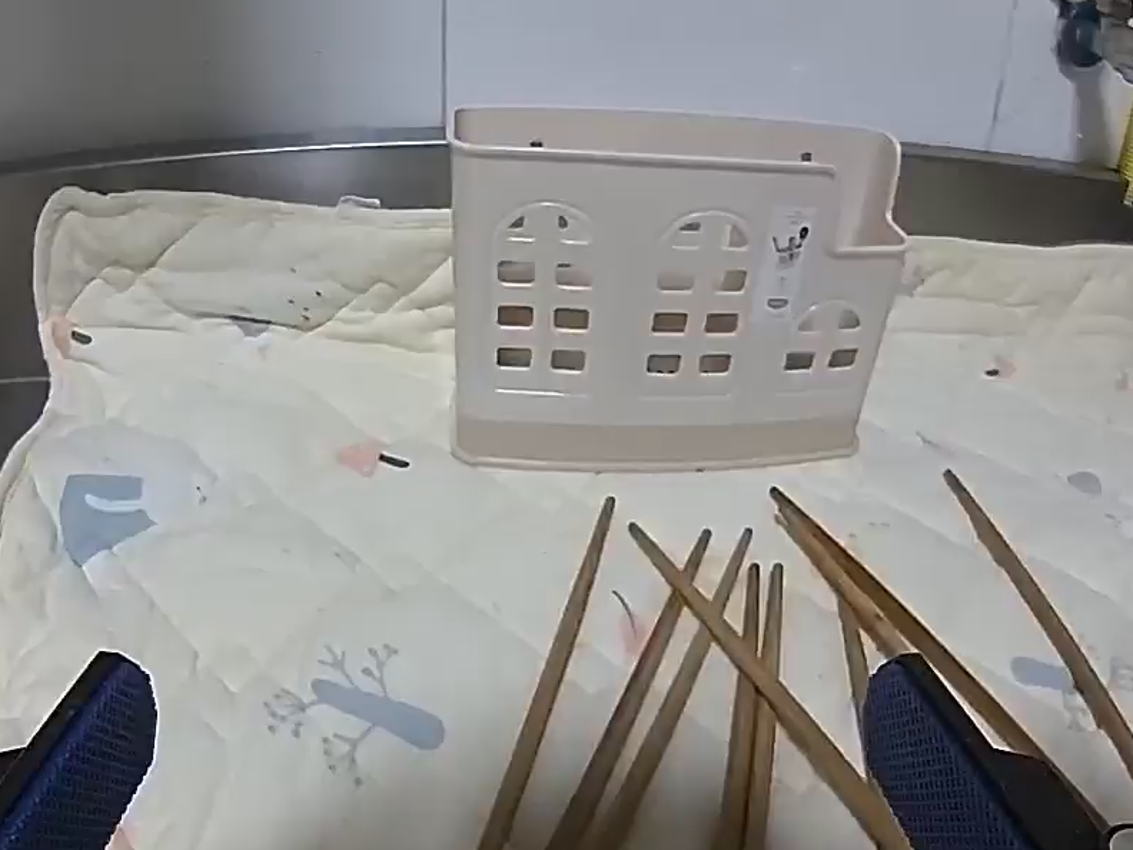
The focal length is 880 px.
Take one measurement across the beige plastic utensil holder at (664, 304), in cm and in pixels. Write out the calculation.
Physical size ≈ 15.5 cm
Edge pixels: (668, 467), (680, 113)
Size in pixels = √((680 − 668)² + (467 − 113)²) = 354 px
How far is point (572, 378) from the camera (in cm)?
36.0
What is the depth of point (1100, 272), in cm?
47.8
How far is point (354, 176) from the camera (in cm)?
41.1
